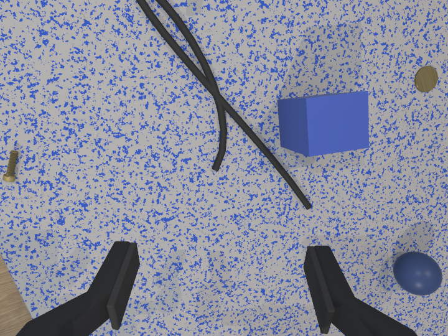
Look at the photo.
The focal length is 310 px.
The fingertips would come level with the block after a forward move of 11 centimetres.
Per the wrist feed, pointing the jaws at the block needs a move up.
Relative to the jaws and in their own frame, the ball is 17 centimetres to the right, 13 centimetres down and 10 centimetres forward.
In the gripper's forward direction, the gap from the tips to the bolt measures 10 centimetres.
